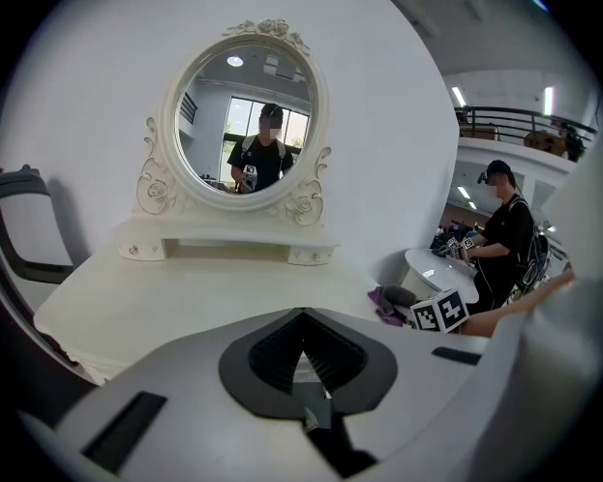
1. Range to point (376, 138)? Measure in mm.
530mm
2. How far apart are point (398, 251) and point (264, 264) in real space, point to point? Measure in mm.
1000mm
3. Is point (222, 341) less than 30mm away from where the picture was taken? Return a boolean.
false
